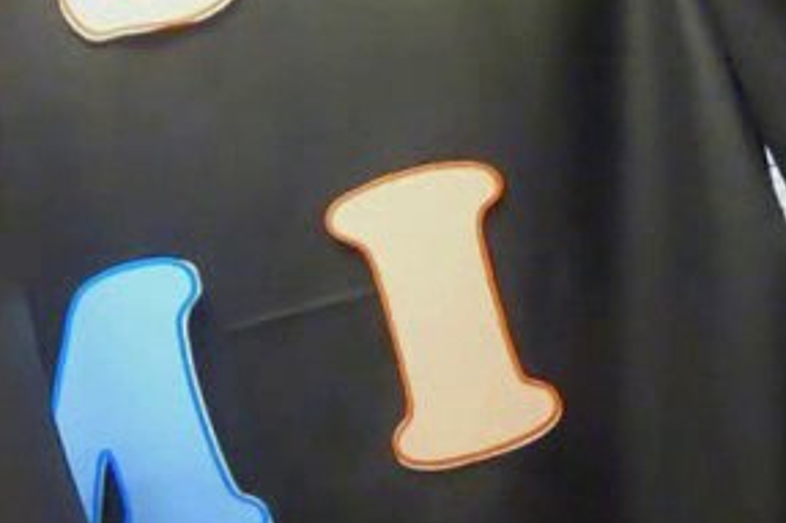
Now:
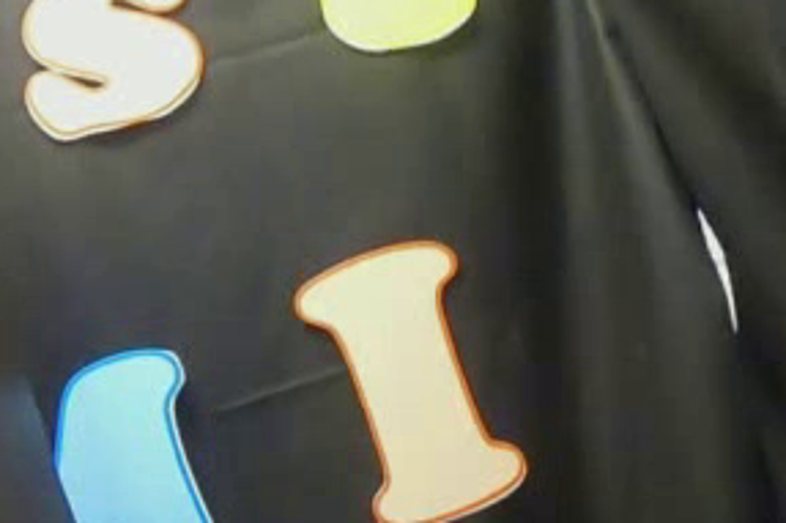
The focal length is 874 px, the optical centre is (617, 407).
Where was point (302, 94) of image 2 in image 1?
[350, 4]
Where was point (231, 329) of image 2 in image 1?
[254, 243]
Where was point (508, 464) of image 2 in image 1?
[541, 404]
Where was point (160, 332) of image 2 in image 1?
[178, 242]
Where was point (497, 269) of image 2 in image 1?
[545, 196]
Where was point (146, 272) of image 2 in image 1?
[168, 179]
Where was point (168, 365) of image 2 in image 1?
[185, 277]
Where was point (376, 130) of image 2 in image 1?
[426, 44]
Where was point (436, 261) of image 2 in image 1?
[480, 183]
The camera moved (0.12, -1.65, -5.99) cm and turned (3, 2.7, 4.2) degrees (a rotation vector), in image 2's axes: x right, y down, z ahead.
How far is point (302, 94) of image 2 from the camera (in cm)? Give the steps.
Match in image 1: (350, 4)
Lens distortion: too large to triangulate
Estimated depth ≈ 81.6 cm
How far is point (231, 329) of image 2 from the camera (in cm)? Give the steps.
Match in image 1: (254, 243)
Lens distortion: too large to triangulate
Estimated depth ≈ 78.4 cm
